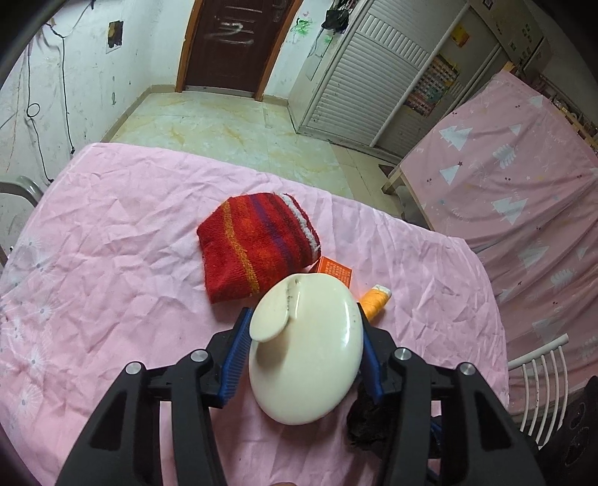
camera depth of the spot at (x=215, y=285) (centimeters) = 12.0
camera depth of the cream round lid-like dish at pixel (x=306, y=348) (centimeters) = 9.0
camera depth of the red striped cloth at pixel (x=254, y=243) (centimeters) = 13.3
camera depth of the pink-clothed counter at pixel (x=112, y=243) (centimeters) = 11.6
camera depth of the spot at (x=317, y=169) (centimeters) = 156.5
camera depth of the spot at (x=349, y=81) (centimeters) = 136.4
